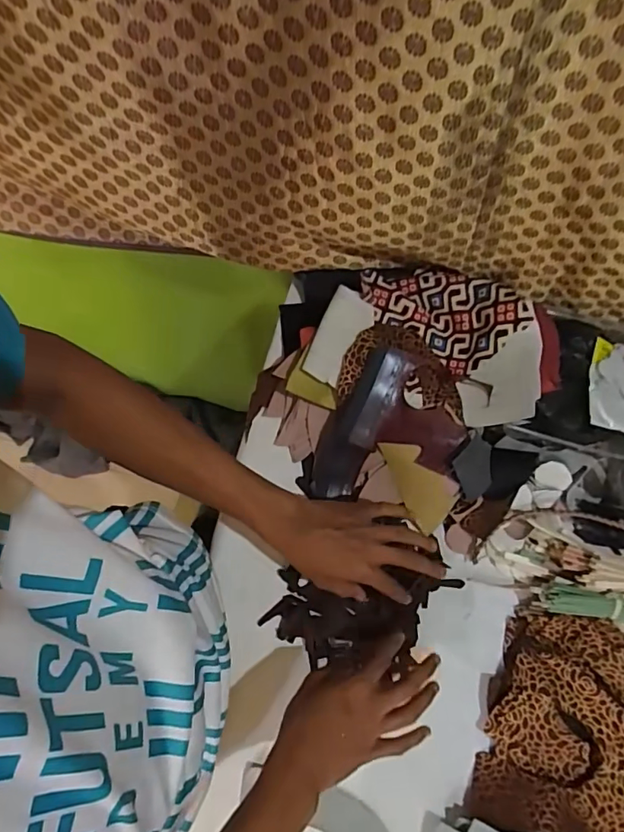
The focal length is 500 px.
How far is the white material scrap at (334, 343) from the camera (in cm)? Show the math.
Opposite edges: (359, 294), (313, 377)
True span ≈ 11.0 cm
Span in the image = sqrt((359 - 313)^2 + (377 - 294)^2) = 95 px
Distance = focal length * true span / span in the image = 500 * 11.0 / 95 = 57.9 cm
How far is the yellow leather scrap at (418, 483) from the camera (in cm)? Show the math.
Opposite edges: (386, 443), (433, 534)
True span ≈ 11.7 cm
Span in the image = sqrt((433 - 386)^2 + (534 - 443)^2) = 102 px
Distance = focal length * true span / span in the image = 500 * 11.7 / 102 = 57.4 cm
